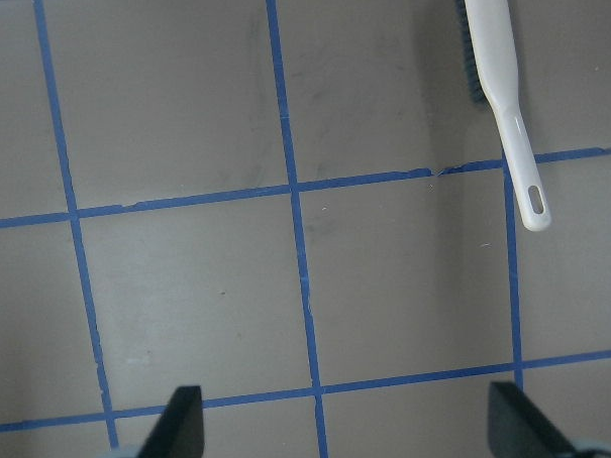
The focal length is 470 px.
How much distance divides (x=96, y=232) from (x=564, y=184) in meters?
0.525

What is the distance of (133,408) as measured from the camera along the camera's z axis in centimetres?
55.2

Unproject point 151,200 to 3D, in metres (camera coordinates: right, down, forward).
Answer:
(-0.169, -0.032, 0.517)

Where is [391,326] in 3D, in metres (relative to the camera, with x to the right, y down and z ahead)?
(0.099, 0.113, 0.540)

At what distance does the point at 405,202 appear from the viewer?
20.47 inches

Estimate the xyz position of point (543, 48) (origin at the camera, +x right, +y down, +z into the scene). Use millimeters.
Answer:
(257, -195, 496)

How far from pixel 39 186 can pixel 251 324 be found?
0.279m

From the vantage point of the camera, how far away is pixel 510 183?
0.517 metres

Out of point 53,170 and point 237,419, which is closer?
point 53,170

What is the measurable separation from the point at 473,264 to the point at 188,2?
1.385ft

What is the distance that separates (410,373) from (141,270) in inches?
13.04

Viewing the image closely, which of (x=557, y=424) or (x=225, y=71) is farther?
(x=557, y=424)

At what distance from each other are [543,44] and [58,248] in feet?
1.895

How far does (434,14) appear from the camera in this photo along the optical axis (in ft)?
1.607

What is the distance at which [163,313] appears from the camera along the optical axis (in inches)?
21.10

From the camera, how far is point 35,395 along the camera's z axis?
549 millimetres

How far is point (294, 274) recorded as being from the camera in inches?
20.89

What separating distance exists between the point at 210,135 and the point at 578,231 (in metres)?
0.427

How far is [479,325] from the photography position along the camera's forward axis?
54.0 centimetres

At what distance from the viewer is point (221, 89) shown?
0.500m

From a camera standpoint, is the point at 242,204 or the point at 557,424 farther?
the point at 557,424
